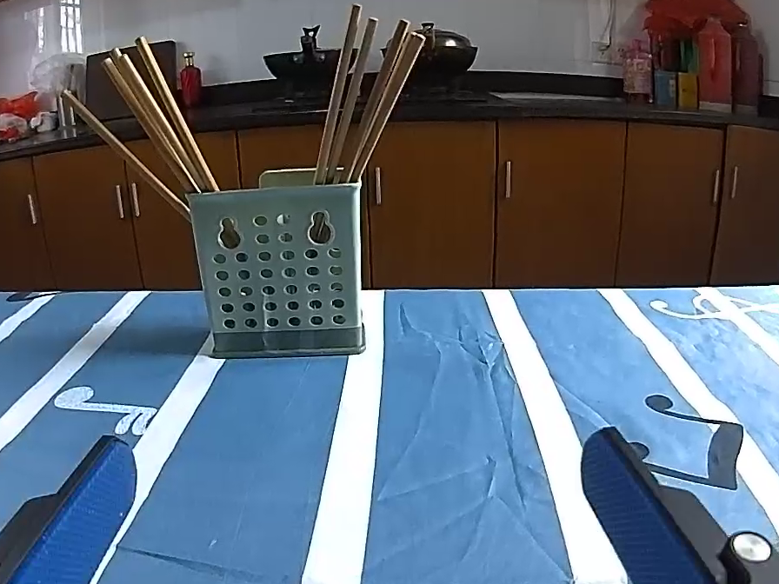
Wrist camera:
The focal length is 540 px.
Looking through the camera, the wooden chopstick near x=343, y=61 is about 33.0 cm away.
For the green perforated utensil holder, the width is 12.6 cm.
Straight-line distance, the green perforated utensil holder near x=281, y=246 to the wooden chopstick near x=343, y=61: 14.5 cm.
